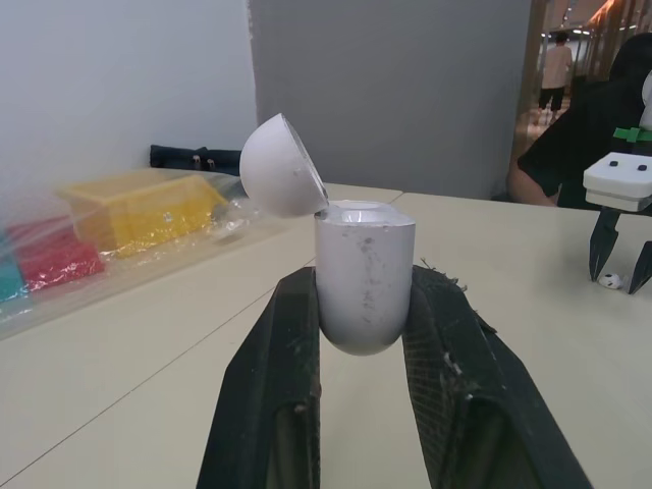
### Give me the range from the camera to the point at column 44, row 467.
The distance from the camera to the point at column 44, row 467 comes out to 217 millimetres.

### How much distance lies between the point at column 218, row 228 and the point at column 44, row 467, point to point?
The 3D distance between the point at column 218, row 228 and the point at column 44, row 467 comes to 319 millimetres.

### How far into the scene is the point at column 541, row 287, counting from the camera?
In this image, the depth of the point at column 541, row 287 is roughly 373 millimetres.

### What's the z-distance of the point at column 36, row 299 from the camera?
The range from the camera to the point at column 36, row 299 is 361 millimetres.

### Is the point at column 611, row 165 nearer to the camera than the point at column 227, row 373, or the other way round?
Looking at the point at column 227, row 373 and the point at column 611, row 165, the camera sits closer to the point at column 227, row 373.

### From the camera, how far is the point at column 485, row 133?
The point at column 485, row 133 appears at a camera distance of 870 millimetres.

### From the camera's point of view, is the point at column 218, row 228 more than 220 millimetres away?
Yes.

